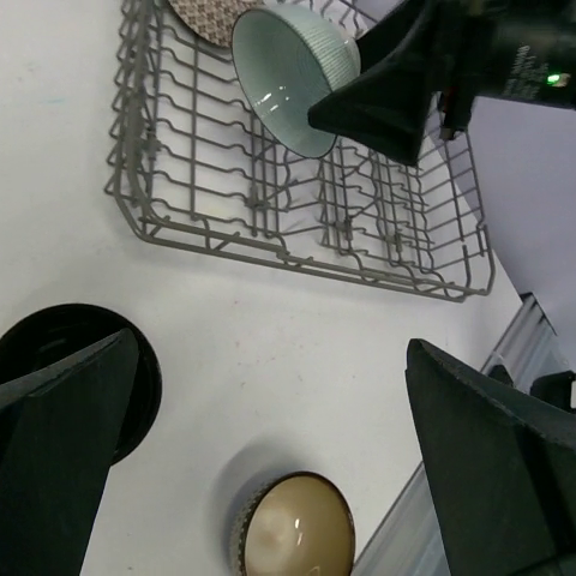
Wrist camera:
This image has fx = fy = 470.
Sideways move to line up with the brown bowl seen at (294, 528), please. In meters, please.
0.01 right
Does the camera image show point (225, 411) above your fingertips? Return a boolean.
False
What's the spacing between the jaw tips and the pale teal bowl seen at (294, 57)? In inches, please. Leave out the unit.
9
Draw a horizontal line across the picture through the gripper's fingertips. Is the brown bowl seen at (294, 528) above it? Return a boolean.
False
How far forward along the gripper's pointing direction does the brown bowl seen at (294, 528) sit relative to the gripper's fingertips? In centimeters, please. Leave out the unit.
2
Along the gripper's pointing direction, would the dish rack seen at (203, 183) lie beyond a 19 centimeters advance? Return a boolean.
True
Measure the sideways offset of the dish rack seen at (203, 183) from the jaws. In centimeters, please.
8 left
